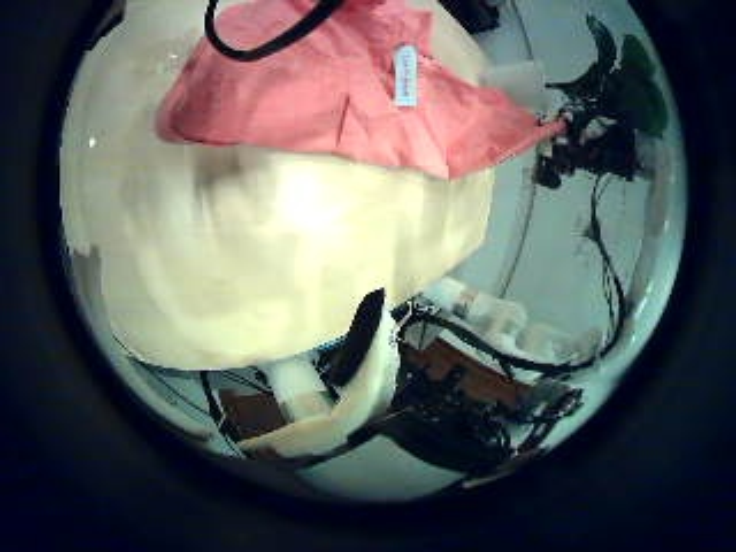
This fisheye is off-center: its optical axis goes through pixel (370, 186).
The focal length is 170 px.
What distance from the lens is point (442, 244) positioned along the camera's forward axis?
41.9 cm

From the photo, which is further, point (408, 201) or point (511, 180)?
point (511, 180)

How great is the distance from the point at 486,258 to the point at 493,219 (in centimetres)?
29.8

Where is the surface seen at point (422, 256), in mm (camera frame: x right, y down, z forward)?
(115, 157, 367)

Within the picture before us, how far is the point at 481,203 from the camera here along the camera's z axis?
0.557 metres

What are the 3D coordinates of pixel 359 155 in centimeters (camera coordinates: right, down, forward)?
(-1.3, -3.8, 21.2)

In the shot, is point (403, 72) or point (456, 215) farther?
point (456, 215)

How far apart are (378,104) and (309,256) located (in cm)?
20.6

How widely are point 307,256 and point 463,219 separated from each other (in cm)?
44.6

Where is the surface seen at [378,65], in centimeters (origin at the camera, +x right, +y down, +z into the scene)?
(1.0, -16.2, 20.5)

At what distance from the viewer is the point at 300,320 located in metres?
0.209

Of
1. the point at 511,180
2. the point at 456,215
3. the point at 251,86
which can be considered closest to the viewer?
the point at 251,86

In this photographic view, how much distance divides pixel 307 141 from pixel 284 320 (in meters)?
0.249

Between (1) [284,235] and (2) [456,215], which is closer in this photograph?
(1) [284,235]

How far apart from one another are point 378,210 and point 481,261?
1244mm

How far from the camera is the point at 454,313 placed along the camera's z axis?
382 millimetres

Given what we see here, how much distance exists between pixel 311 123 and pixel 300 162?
49 millimetres

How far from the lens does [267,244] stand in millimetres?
174

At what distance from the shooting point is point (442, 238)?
1.347 ft

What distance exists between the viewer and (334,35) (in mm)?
149

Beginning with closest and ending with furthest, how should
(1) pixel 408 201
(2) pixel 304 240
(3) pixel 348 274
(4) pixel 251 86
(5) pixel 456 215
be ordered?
(4) pixel 251 86
(2) pixel 304 240
(3) pixel 348 274
(1) pixel 408 201
(5) pixel 456 215

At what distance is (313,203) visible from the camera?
20.3 centimetres

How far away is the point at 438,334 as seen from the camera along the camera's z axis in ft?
3.822
